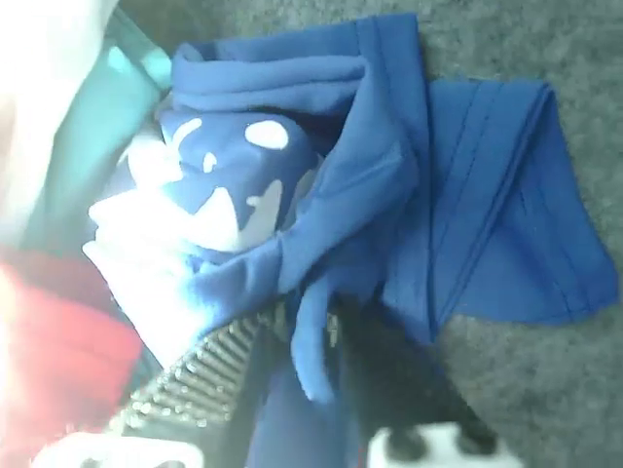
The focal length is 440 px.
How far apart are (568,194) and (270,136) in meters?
0.11

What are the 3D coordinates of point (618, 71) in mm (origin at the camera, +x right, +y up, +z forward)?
(101, 54, 144)

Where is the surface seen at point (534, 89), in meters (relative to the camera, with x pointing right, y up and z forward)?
(0.067, 0.043, 0.131)

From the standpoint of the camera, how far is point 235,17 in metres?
0.15

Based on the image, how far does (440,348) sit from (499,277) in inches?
1.62

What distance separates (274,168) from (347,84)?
0.099ft

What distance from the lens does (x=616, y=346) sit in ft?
0.56

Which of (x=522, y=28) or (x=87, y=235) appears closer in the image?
(x=87, y=235)

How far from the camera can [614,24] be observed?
14.0cm

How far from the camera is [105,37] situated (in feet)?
0.39

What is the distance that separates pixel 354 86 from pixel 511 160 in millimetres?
58

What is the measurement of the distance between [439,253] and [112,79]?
113 millimetres

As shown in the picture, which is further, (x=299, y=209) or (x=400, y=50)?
(x=400, y=50)

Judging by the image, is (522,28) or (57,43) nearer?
(57,43)

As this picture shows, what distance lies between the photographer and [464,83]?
0.14 m

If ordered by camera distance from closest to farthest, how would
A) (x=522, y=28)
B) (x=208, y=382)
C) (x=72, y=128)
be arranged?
(x=208, y=382) → (x=72, y=128) → (x=522, y=28)

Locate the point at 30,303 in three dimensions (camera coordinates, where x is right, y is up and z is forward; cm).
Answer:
(-6.1, -1.5, 9.6)

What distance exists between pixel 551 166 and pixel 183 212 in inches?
4.74

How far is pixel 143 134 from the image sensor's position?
0.414 feet

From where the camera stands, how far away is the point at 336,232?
10.5cm

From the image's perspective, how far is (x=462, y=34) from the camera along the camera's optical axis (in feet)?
0.47

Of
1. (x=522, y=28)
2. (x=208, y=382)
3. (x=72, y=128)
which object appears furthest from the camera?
(x=522, y=28)

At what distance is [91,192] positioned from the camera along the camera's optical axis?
123mm
